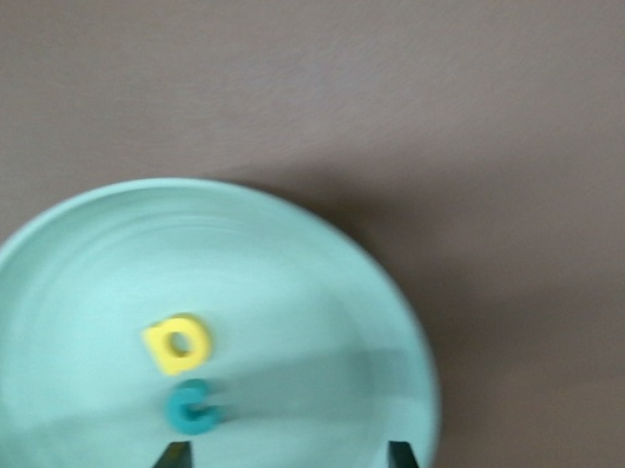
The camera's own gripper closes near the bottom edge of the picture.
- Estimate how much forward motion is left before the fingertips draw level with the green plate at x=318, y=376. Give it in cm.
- 4.0 centimetres.
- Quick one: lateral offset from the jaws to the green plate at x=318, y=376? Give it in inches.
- Something like 0.4 inches right.
